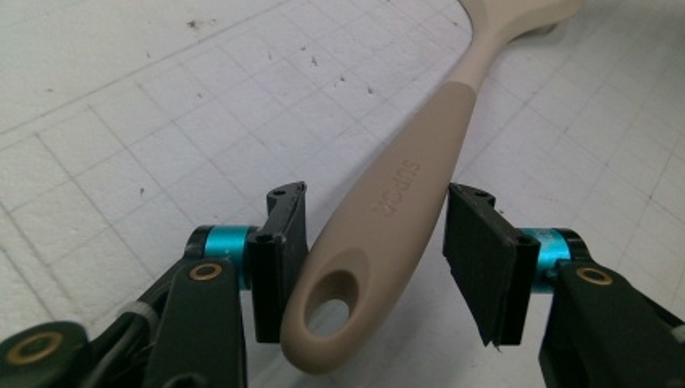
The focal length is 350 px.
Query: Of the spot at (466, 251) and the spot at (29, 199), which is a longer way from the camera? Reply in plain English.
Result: The spot at (29, 199).
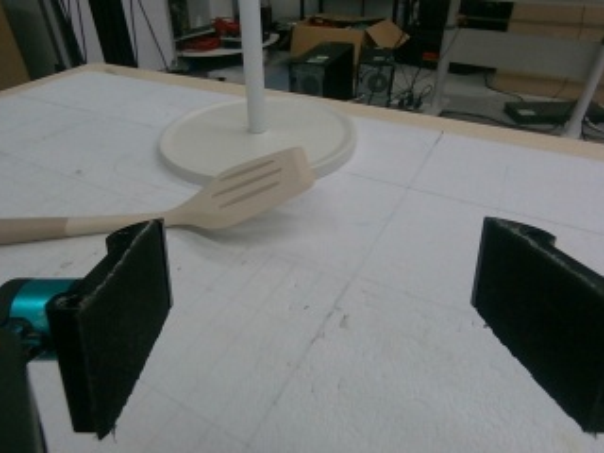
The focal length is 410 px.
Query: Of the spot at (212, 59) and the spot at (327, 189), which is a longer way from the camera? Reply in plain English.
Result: The spot at (212, 59).
